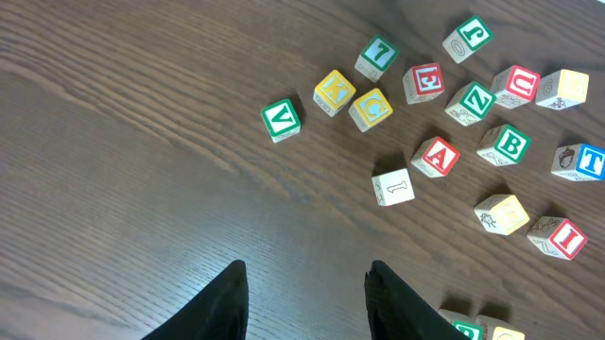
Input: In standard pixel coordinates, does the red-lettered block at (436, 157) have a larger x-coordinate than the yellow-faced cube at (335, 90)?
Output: yes
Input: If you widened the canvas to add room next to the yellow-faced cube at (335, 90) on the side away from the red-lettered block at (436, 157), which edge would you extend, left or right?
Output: left
